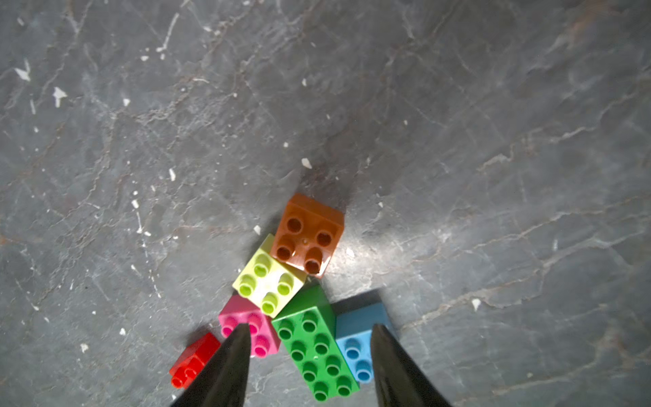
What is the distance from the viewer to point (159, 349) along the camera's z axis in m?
0.189

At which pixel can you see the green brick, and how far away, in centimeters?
(314, 343), 13.6 centimeters

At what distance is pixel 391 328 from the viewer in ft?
0.475

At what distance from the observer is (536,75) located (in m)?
0.102

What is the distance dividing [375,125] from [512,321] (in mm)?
138

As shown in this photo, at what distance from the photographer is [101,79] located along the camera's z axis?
13.1 cm

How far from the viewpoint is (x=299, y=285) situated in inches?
5.10

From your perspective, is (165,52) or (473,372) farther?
(473,372)

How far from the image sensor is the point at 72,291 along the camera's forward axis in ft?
0.606

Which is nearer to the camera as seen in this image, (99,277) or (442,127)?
(442,127)

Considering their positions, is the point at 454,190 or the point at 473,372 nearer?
the point at 454,190

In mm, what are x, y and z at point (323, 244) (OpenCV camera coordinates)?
(5, 19, 116)

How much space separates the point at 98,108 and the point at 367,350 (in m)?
0.209

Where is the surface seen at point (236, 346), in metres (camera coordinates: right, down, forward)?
(-0.025, 0.043, 0.075)

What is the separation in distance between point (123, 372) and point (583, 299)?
1.128ft

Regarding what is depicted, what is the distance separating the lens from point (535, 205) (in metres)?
0.117

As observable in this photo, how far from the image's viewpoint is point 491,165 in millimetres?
115

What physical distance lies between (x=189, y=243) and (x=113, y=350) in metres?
0.137
